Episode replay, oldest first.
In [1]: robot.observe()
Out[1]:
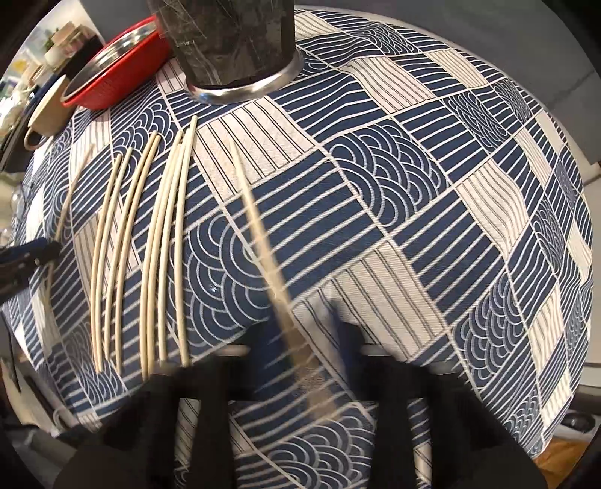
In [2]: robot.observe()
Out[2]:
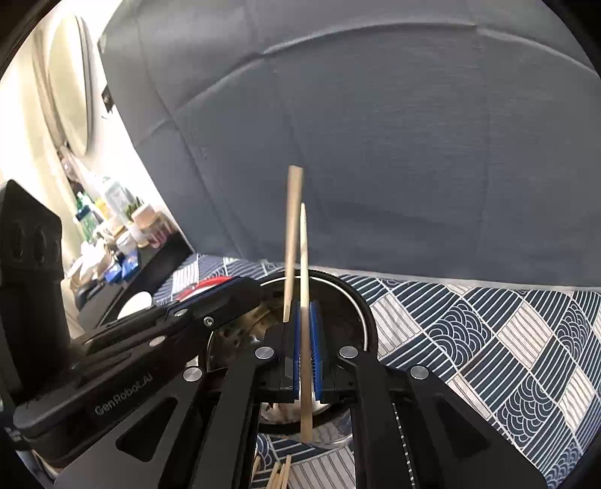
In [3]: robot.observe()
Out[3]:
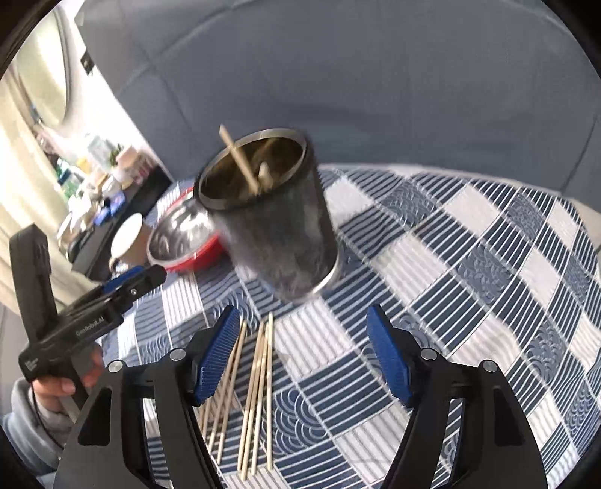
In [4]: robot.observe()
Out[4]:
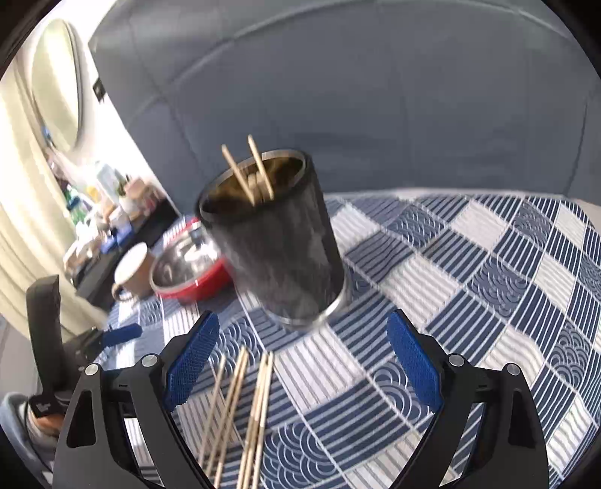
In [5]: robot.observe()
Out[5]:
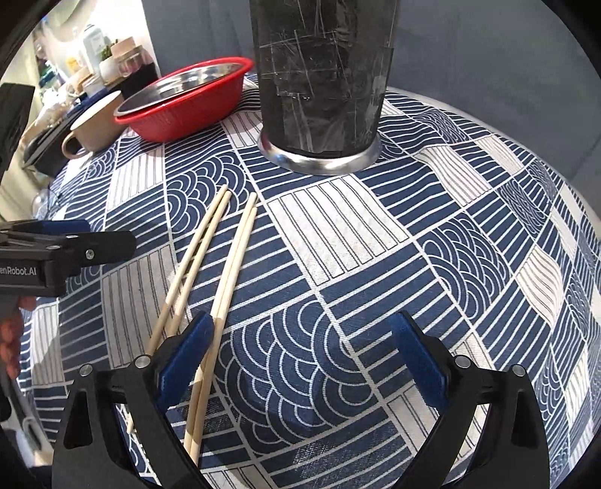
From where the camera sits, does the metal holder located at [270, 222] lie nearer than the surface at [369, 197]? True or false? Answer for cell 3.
True.
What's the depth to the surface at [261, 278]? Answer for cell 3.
0.24 m.
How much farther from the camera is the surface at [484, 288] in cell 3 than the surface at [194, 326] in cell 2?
0.12 m.
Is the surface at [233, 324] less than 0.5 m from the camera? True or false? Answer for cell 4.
True.
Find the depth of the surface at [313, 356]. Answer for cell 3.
0.23 m.
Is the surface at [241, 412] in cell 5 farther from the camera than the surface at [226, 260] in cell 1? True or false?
False.
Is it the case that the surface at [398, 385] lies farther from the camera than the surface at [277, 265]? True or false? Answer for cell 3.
False.
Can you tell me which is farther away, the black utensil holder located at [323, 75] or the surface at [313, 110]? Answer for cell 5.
The surface at [313, 110].
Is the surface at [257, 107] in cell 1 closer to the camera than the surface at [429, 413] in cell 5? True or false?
False.
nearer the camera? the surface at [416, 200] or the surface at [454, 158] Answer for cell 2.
The surface at [454, 158].
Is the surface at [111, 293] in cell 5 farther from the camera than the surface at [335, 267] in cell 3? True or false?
False.
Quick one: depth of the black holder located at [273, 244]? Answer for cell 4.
0.17 m.
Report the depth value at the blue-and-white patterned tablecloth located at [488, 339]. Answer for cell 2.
0.20 m.
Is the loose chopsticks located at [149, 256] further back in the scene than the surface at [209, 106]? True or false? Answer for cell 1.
False.
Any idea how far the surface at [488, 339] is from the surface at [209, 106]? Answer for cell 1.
0.29 m.
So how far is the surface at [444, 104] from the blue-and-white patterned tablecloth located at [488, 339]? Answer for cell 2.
0.26 m.
